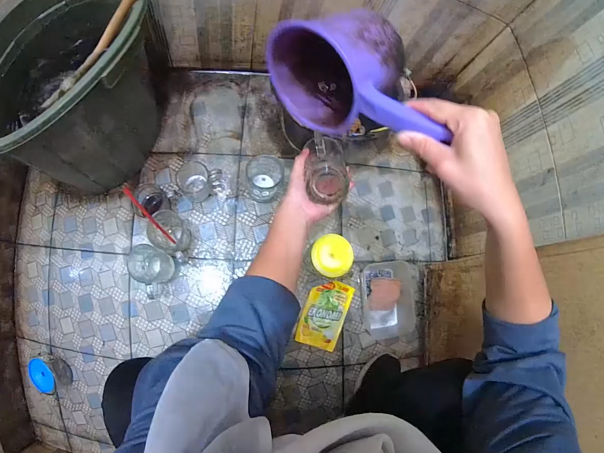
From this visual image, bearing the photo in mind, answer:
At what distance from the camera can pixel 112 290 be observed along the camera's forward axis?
628mm

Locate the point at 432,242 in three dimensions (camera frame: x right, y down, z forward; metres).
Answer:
(0.352, 0.046, 0.790)

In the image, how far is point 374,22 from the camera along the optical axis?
286 mm

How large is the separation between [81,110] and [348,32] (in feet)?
1.342

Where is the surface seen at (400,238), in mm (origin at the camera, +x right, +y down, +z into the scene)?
(252, 31, 778)

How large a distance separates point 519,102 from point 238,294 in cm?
64.8

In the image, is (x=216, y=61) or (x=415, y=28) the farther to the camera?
(x=216, y=61)

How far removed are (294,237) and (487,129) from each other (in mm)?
297

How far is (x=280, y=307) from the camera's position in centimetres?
37.9

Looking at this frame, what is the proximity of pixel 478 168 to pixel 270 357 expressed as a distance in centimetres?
28.2

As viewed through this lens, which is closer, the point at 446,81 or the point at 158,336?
the point at 158,336

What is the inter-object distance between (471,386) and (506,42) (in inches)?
28.13

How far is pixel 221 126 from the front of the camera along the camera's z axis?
2.442 feet

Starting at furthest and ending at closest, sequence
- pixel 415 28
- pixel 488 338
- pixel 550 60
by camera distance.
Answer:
pixel 415 28 → pixel 550 60 → pixel 488 338

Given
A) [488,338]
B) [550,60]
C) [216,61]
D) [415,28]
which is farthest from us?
[216,61]

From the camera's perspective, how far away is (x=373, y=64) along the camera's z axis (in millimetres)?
281

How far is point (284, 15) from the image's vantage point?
567 millimetres

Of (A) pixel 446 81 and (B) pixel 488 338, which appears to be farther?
(A) pixel 446 81

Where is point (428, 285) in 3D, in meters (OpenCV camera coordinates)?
(0.302, 0.144, 0.699)

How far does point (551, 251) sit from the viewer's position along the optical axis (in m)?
0.346

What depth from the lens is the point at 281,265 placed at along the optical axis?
407mm

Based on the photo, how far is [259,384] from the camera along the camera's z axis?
0.289 meters

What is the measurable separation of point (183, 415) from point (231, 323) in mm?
151
